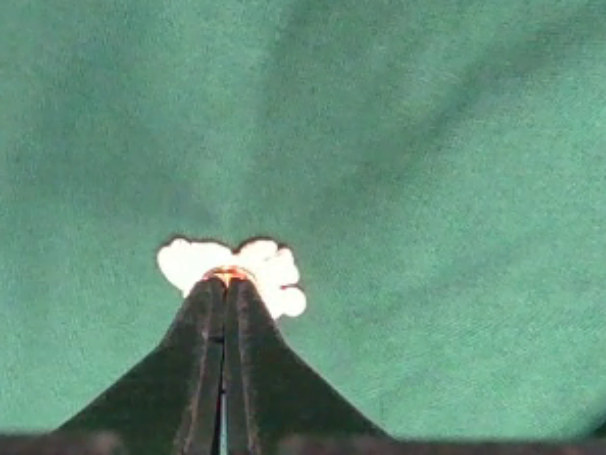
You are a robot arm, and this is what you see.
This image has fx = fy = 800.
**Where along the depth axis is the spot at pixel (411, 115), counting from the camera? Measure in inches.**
Approx. 6.0 inches.

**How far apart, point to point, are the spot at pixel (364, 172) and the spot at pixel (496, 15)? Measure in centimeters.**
Approx. 3.8 centimeters.

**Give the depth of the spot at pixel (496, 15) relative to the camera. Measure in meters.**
Approx. 0.143 meters.

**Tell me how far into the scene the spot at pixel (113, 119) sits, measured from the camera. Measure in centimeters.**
Approx. 15.3 centimeters.

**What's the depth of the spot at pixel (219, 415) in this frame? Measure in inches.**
Approx. 3.5 inches.

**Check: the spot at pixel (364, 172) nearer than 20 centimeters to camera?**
Yes.

